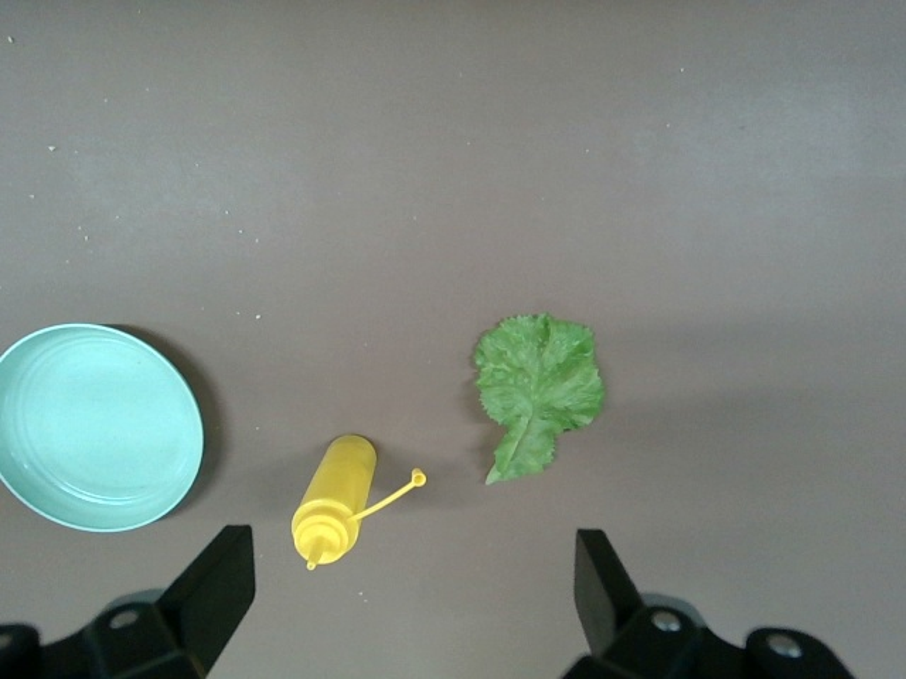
> Scanning the photo from left to right, which object comes up first: the leaf or the yellow squeeze bottle at column 329, row 517?
Options: the leaf | the yellow squeeze bottle
the yellow squeeze bottle
> If a sheet were pulled sideways across the picture so it covered the yellow squeeze bottle at column 329, row 517 before the leaf, which side would it come from, right or left?
Options: left | right
left
> Sorting the leaf and the yellow squeeze bottle at column 329, row 517 by pixel row counted from the top, largest first, which ends up first in the list: the yellow squeeze bottle at column 329, row 517 or the leaf?
Options: the leaf | the yellow squeeze bottle
the yellow squeeze bottle
